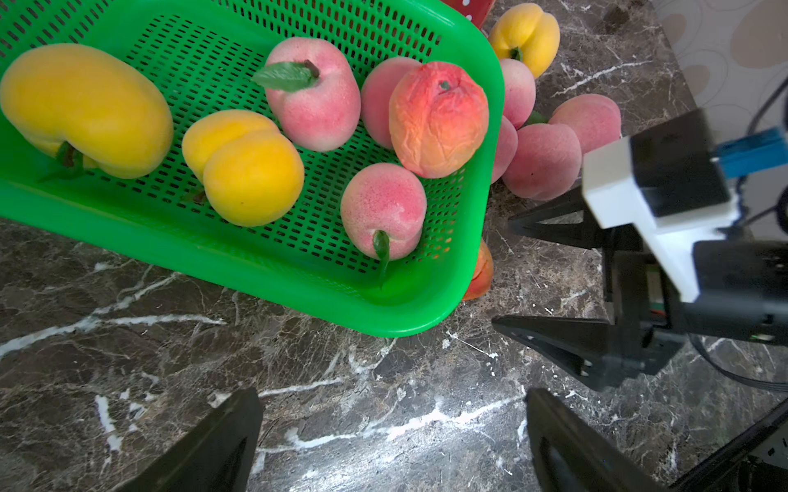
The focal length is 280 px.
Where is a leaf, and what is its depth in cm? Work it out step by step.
Pixel: (288, 76)
Edges: (251, 79), (318, 74)
Apparent span = sqrt((318 - 251)^2 + (79 - 74)^2) = 67 px
True span ≈ 4.9 cm
Depth = focal length * true span / apparent span = 280 * 4.9 / 67 = 20.5 cm
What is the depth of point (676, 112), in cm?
48.5
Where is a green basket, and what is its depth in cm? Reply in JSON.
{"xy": [198, 45], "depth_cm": 26.8}
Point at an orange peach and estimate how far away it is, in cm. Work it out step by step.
Pixel: (439, 111)
Edges: (398, 83), (471, 156)
Apparent span = sqrt((471 - 398)^2 + (156 - 83)^2) = 103 px
True span ≈ 7.2 cm
Depth = focal length * true span / apparent span = 280 * 7.2 / 103 = 19.6 cm
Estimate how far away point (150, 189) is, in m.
0.23
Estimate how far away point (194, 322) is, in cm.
22.6
